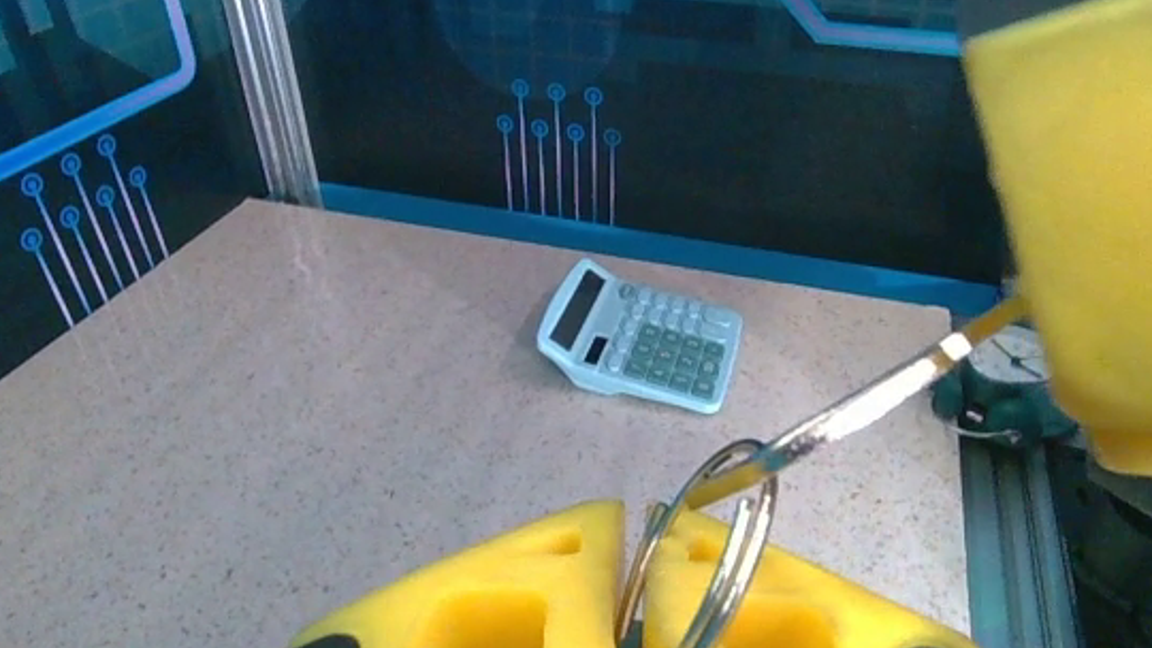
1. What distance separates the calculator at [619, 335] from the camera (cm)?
Roughly 63.6 cm.
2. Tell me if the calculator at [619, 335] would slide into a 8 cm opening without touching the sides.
No
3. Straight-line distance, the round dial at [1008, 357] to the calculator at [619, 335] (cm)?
27.9 cm
